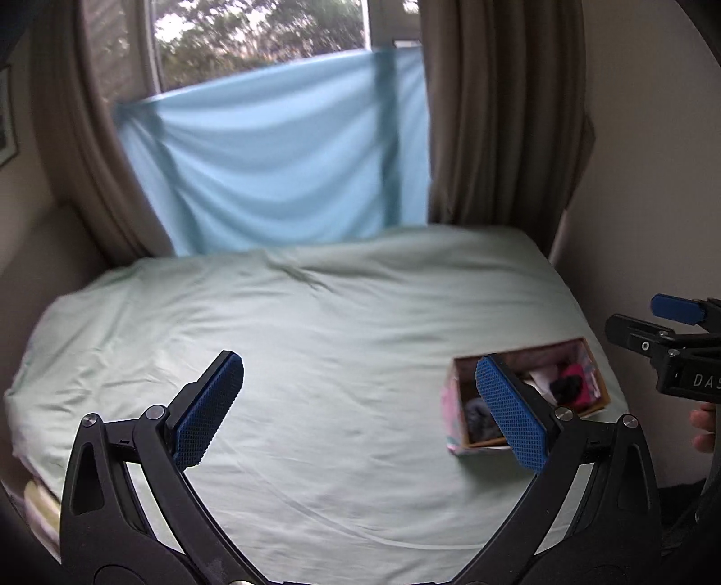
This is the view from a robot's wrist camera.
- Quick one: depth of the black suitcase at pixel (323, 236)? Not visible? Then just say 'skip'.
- skip
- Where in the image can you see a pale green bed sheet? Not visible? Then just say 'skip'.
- (293, 337)
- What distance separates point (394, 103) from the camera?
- 0.773 m.
